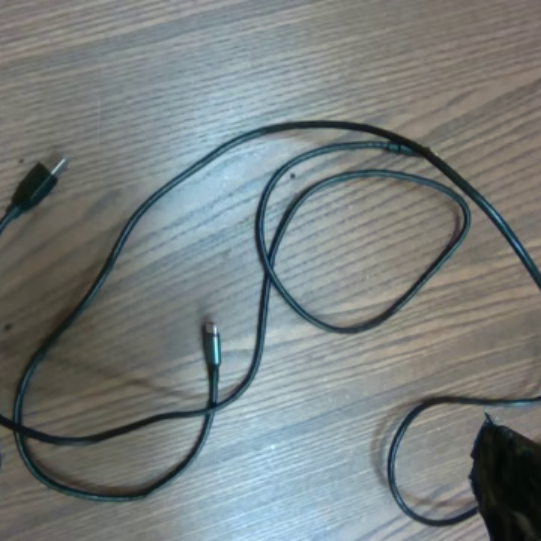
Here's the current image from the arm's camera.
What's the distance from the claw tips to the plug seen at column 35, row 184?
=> 0.253 m
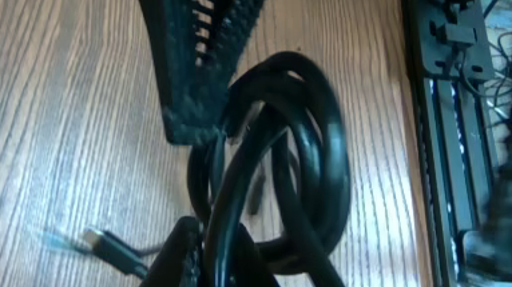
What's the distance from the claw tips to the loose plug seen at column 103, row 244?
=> 0.239 m
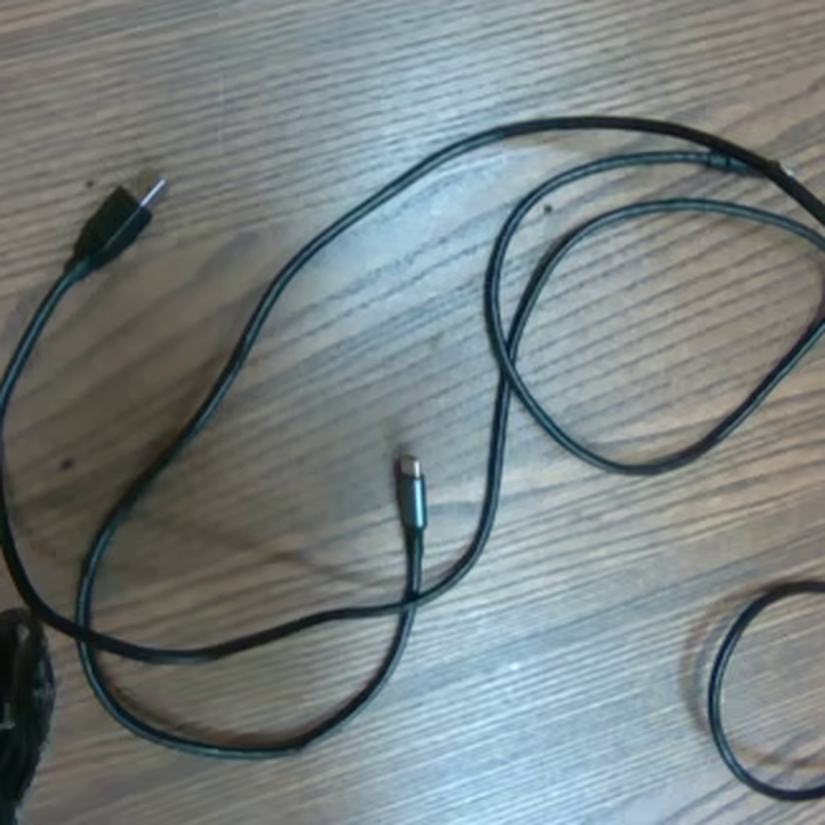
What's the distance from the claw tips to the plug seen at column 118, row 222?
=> 0.253 m
